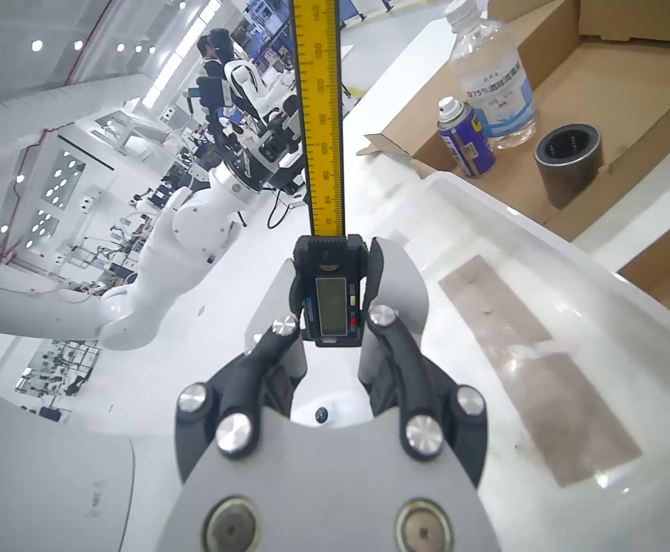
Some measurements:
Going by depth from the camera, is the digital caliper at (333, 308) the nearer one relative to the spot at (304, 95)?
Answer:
No.
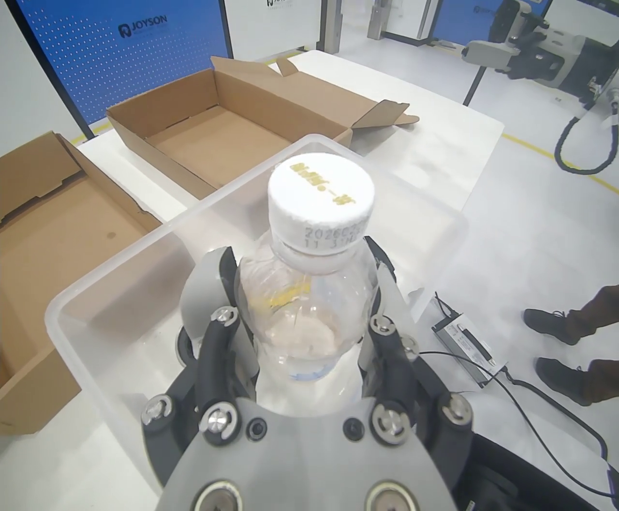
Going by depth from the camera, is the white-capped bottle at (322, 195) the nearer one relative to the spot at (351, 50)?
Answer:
Yes.
